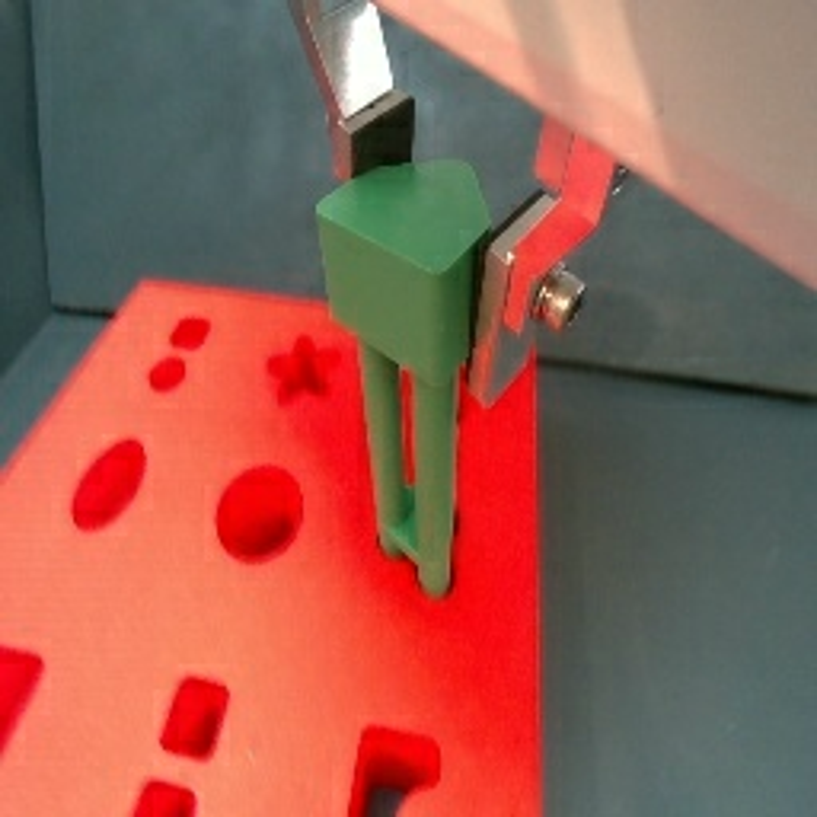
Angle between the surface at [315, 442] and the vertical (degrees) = 89
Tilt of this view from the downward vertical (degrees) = 45
